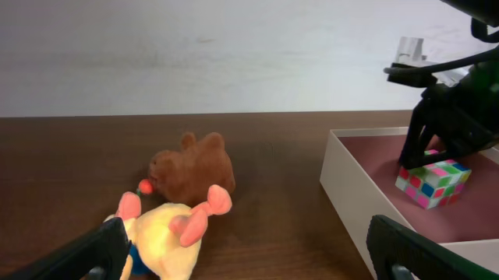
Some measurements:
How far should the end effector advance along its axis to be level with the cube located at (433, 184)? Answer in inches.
Looks like 8.0 inches.

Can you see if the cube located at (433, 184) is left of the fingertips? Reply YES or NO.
NO

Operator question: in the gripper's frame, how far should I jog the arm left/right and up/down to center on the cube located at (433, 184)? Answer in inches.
Shift 9.6 inches to the right and 5.0 inches down.

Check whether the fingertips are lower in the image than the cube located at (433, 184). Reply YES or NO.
YES.

